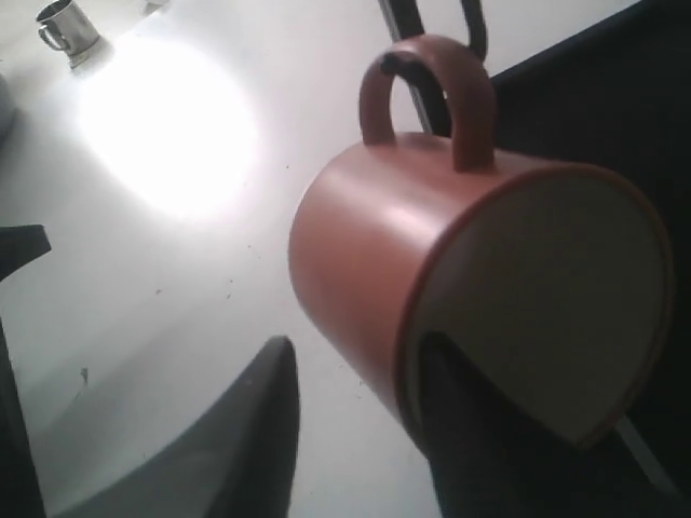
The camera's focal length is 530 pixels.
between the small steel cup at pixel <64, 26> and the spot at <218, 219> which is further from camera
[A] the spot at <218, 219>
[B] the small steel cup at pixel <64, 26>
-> [B] the small steel cup at pixel <64, 26>
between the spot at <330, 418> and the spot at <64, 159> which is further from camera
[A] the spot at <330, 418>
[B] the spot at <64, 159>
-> [B] the spot at <64, 159>
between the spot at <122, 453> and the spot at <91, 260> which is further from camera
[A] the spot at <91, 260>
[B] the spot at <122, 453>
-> [A] the spot at <91, 260>
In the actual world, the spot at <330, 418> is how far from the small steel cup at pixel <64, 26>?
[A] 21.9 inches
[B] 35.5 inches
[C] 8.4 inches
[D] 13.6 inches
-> [B] 35.5 inches
